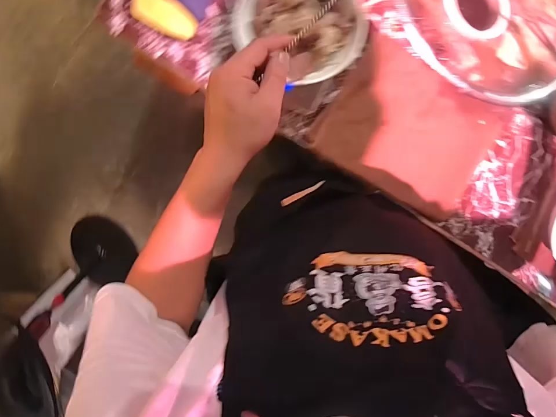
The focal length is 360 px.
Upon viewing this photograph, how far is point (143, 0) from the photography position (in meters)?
0.501

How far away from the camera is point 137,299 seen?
1.158 feet

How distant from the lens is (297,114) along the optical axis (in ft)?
1.830

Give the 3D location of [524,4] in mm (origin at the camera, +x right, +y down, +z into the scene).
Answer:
(442, -370, 455)

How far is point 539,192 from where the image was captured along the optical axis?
1.896 ft

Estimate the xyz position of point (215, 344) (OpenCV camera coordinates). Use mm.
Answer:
(-52, 110, 272)

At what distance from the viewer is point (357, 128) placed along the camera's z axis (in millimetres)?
559

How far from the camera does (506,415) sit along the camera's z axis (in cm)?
19.0

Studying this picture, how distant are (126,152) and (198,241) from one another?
4.167 ft

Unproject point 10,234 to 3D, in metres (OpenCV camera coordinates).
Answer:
(-1.584, 0.183, 1.665)

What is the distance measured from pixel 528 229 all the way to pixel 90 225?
1.780 m

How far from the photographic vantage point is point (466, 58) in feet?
1.670

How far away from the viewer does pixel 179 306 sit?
0.379 m

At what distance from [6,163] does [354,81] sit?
1761 millimetres

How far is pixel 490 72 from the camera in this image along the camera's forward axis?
1.679 ft

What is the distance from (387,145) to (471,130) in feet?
0.520
